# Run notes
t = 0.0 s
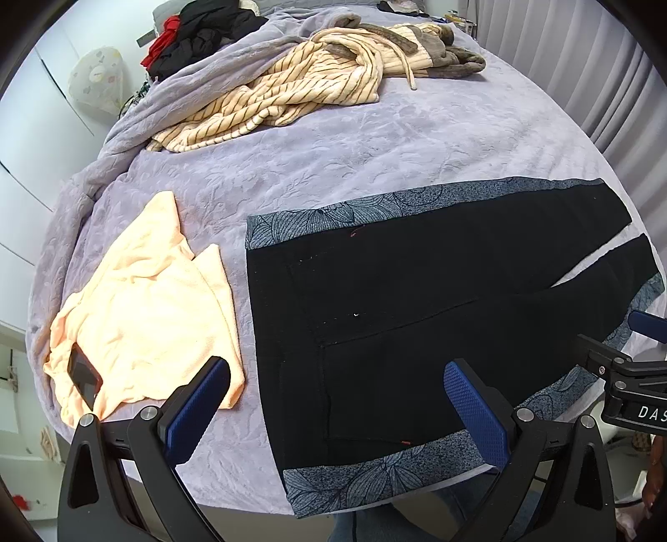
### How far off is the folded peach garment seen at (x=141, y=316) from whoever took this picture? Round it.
0.29 meters

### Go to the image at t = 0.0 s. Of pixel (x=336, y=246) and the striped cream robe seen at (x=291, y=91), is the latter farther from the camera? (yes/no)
Yes

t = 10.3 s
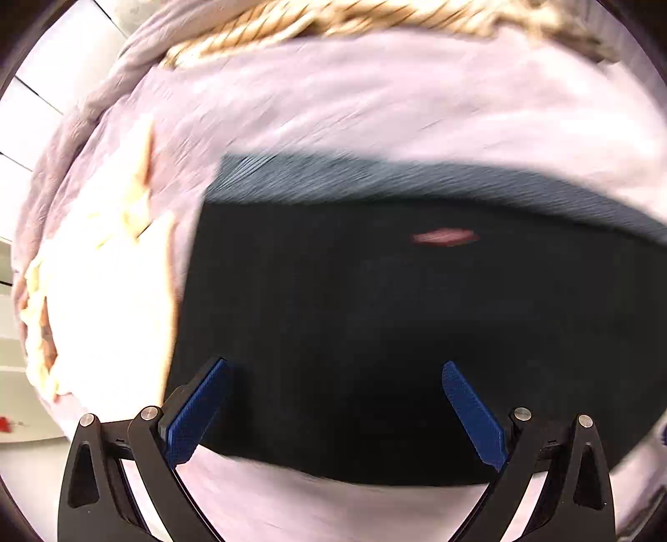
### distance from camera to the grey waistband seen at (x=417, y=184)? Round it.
0.15 meters

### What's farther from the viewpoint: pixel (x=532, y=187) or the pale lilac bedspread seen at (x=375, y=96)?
The pale lilac bedspread seen at (x=375, y=96)

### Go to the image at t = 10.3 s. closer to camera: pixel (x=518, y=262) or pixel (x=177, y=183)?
Pixel (x=518, y=262)

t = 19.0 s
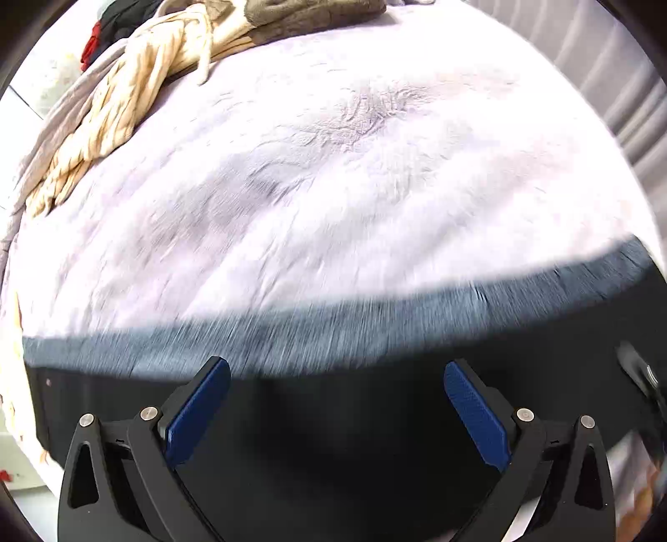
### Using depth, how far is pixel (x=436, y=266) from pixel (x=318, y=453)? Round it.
0.12 meters

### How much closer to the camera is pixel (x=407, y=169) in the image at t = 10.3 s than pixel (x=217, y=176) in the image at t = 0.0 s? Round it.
0.23 meters

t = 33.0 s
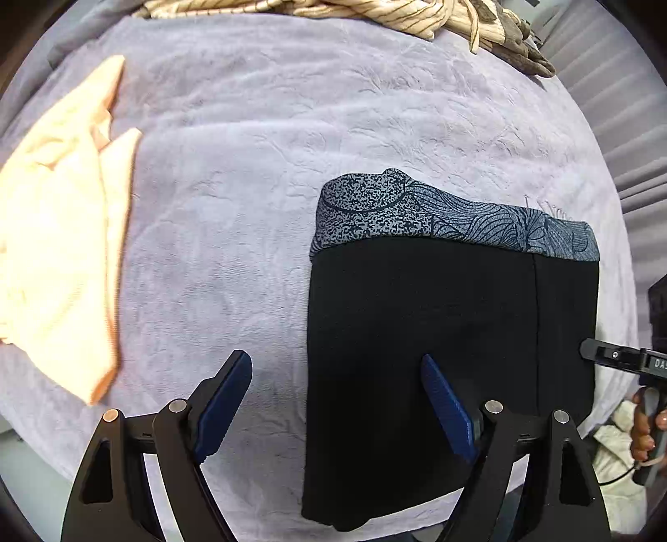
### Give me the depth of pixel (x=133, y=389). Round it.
0.14 meters

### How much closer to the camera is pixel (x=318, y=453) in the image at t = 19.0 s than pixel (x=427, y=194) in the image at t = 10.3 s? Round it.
0.04 meters

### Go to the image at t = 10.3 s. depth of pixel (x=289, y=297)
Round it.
0.16 meters

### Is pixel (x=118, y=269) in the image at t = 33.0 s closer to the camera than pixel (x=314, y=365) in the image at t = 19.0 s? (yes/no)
No

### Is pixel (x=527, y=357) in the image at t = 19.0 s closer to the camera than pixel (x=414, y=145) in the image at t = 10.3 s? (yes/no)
Yes

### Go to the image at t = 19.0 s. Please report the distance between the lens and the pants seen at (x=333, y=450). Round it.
0.10 meters

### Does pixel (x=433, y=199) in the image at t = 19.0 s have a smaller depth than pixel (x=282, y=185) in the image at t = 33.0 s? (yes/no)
Yes

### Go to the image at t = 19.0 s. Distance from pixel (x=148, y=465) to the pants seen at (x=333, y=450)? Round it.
0.09 meters

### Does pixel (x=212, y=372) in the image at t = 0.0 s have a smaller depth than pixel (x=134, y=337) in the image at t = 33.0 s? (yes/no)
Yes

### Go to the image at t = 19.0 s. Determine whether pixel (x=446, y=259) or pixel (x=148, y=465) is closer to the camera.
Pixel (x=148, y=465)

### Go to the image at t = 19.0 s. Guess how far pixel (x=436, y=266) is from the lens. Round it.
0.14 meters

